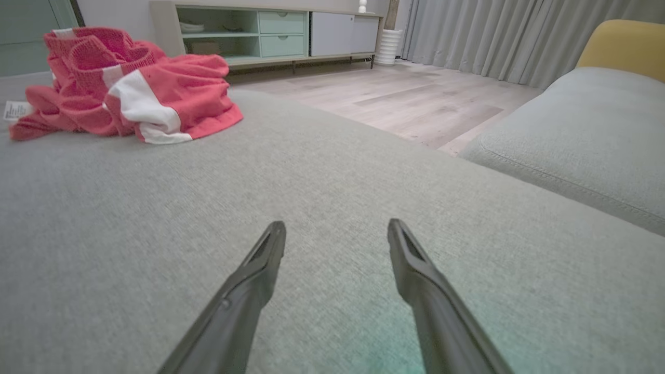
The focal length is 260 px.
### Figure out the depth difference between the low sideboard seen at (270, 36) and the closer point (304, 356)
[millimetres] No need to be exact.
1754

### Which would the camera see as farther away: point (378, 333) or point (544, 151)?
point (544, 151)

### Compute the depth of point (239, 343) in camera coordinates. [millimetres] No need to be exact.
65

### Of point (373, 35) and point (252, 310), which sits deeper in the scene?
point (373, 35)

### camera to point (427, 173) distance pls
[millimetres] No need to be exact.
236

